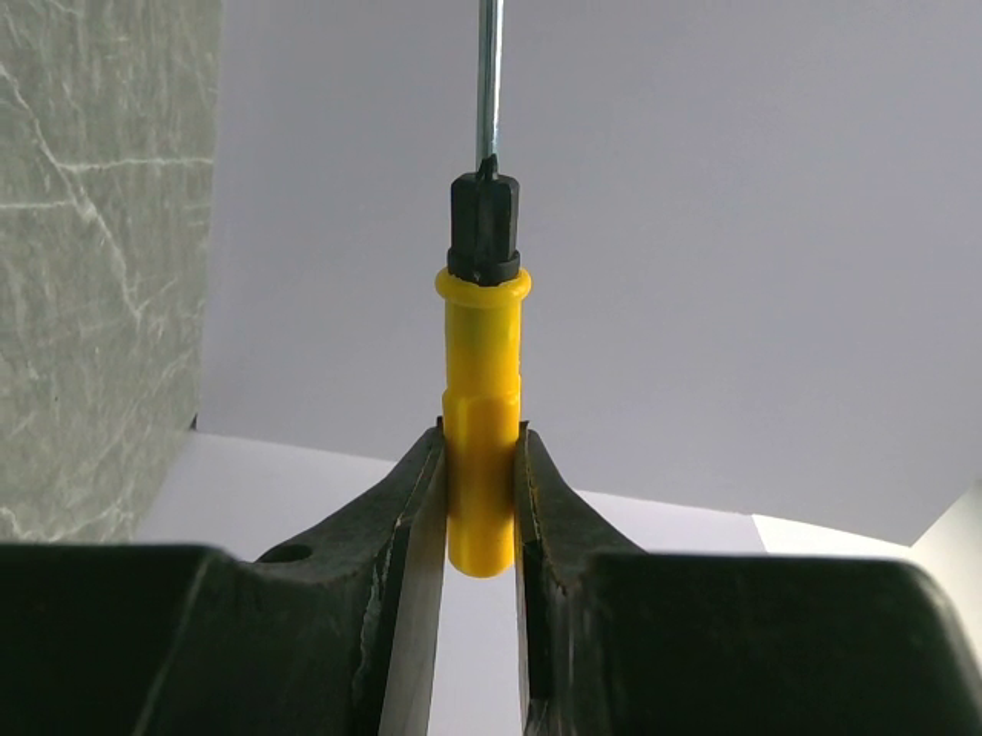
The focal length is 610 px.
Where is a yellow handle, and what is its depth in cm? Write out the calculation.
Position in the image: (482, 397)
Edge pixels: (444, 423), (517, 423)
Apparent size = 517 - 444 = 73 px
Physical size ≈ 1.6 cm
Depth = focal length × physical size / apparent size = 610 × 1.6 / 73 = 13.4 cm
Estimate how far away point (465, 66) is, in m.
0.605
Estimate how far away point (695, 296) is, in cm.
72.6
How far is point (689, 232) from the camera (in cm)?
68.3
